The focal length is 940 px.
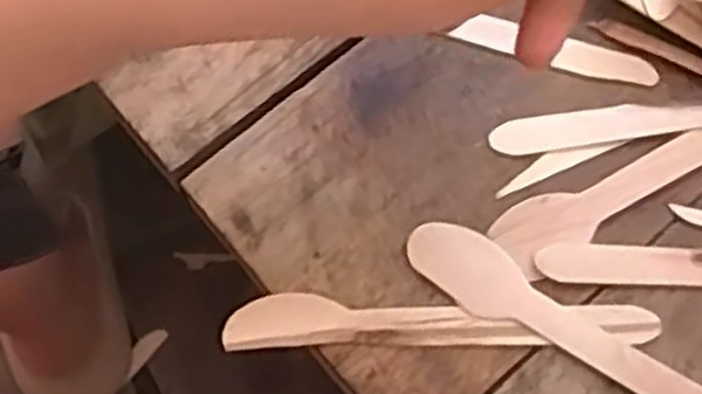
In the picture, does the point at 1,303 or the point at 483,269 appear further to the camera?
the point at 1,303

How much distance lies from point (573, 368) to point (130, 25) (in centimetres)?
20.5

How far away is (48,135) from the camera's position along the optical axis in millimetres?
474

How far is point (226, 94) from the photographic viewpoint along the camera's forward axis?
14.75 inches

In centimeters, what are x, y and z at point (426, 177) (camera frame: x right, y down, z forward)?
(2.9, -0.8, 36.3)

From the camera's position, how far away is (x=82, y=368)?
68.3 cm

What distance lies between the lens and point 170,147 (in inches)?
14.49

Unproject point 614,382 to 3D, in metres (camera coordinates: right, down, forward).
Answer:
(0.094, 0.066, 0.341)

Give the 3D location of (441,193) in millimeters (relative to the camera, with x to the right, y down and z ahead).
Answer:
(35, -1, 361)

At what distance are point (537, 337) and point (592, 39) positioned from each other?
0.126m

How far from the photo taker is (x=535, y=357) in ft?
1.123

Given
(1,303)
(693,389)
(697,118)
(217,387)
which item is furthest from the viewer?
(217,387)

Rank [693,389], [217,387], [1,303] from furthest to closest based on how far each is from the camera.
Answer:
[217,387], [1,303], [693,389]

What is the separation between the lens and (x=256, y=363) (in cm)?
72.1

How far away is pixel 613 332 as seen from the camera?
0.346 m

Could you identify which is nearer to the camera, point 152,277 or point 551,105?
point 551,105

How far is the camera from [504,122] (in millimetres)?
374

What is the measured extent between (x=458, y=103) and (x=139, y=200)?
1.448 feet

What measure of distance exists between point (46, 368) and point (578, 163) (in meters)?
0.432

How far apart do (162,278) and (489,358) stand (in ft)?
1.540

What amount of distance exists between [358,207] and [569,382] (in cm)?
9.9

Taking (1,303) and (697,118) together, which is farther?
(1,303)

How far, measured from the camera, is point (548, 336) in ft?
1.128
